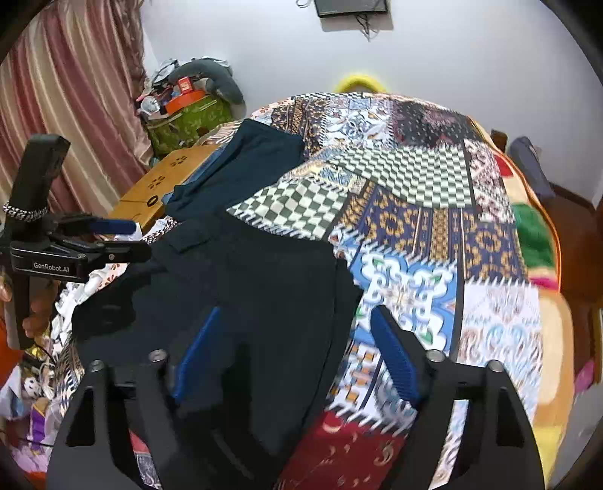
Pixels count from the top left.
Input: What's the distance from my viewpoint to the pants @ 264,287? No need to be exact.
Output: 21 centimetres
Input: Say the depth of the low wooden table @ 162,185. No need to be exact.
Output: 68 centimetres
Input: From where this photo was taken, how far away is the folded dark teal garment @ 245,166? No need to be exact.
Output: 50 centimetres
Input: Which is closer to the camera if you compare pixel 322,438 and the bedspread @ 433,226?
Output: Pixel 322,438
